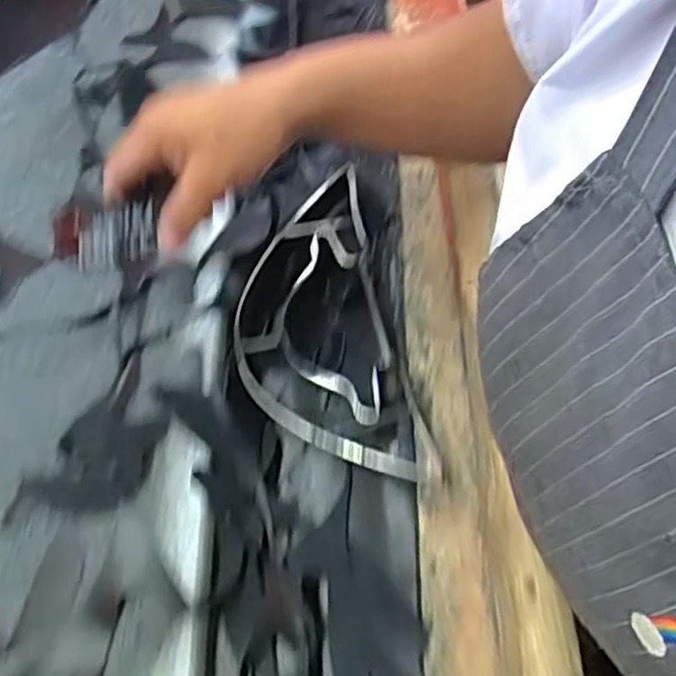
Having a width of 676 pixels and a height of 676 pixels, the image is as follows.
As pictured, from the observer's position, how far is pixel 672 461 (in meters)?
0.241

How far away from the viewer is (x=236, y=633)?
18.38 inches

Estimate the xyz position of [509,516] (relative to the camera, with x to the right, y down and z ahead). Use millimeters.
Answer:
(108, 112, 443)

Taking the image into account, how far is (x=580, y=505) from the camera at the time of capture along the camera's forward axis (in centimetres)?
28.5

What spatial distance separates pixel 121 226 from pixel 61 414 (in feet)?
0.548

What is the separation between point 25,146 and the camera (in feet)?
2.097

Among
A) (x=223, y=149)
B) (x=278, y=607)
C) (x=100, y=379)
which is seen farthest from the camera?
(x=100, y=379)

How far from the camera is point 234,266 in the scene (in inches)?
22.55

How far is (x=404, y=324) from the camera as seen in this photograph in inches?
21.72

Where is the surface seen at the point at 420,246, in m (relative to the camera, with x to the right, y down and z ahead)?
(0.068, -0.076, 0.586)

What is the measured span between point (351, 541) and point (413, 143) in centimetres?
27.4

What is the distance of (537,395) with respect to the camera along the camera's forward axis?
0.993 ft

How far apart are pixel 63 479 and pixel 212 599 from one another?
134 mm

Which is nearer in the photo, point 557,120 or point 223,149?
point 557,120

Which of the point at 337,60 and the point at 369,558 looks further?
the point at 369,558

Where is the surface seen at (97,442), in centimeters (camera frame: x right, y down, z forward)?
(-17.0, 7.4, 50.1)

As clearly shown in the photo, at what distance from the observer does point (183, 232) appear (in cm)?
44.2

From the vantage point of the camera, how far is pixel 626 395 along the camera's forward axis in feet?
0.835

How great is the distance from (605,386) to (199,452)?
303 millimetres

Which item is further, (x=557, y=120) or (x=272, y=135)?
(x=272, y=135)

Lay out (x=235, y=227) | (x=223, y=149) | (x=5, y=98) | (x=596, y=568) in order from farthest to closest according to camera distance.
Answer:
(x=5, y=98), (x=235, y=227), (x=223, y=149), (x=596, y=568)

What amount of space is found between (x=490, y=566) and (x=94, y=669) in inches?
10.13

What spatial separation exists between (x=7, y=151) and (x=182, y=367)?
28.5 cm
